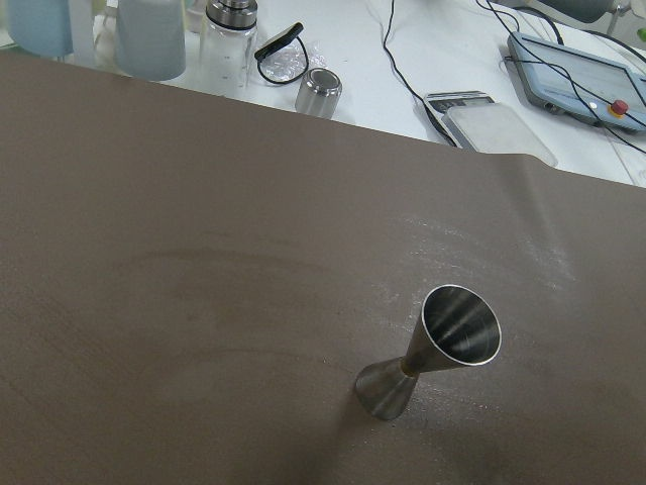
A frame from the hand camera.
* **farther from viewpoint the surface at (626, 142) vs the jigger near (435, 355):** The surface at (626, 142)
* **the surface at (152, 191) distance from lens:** 15.4 inches
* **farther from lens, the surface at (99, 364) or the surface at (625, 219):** The surface at (625, 219)
